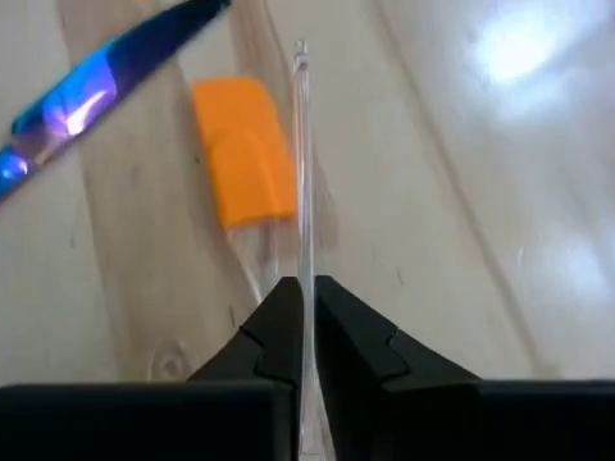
(1) How far off is the blue knife at (x=35, y=122) from whoever took this picture?
Solution: 137mm
(2) Determine whether the orange-tipped utensil at (x=246, y=147) is located at a distance greater than 80mm from the camera. Reply YES or NO.
Solution: YES
(3) What's the distance between the blue knife at (x=35, y=122) and the surface at (x=3, y=105)?
Solution: 15mm
